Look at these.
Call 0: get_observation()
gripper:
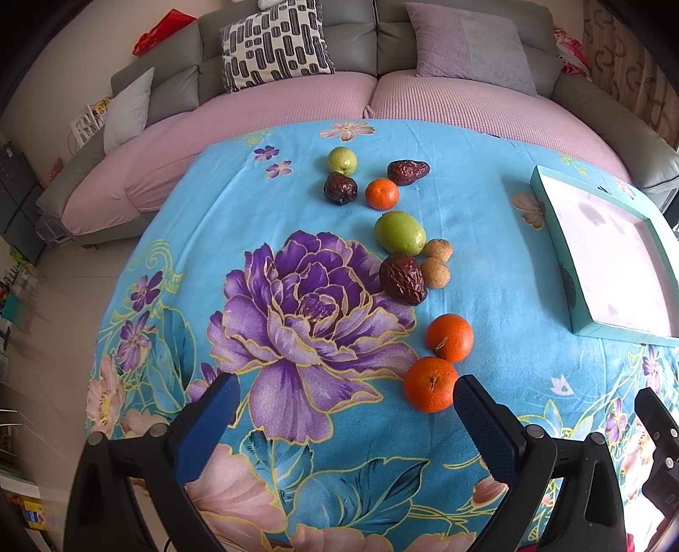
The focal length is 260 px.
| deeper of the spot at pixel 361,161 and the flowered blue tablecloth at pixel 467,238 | spot at pixel 361,161 |
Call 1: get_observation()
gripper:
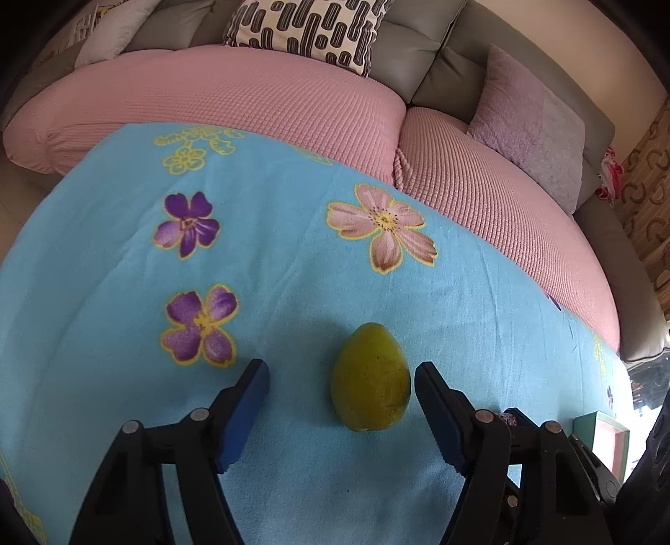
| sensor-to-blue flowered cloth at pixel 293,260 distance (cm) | 14.4 |
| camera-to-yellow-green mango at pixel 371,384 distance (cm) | 10.5 |
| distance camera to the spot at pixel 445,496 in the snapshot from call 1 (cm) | 11.0 |
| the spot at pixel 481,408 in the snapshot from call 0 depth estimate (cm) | 8.2 |
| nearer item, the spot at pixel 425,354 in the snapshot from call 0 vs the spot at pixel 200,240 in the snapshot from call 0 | spot at pixel 425,354 in the snapshot from call 0 |
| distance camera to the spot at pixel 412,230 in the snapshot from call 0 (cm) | 21.7 |
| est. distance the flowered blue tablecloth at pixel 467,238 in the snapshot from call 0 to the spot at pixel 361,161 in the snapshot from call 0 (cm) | 18.1 |
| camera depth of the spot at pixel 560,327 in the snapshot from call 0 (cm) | 17.8 |
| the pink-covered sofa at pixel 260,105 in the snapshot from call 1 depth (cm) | 24.4 |
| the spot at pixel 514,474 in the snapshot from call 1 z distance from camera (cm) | 12.3 |
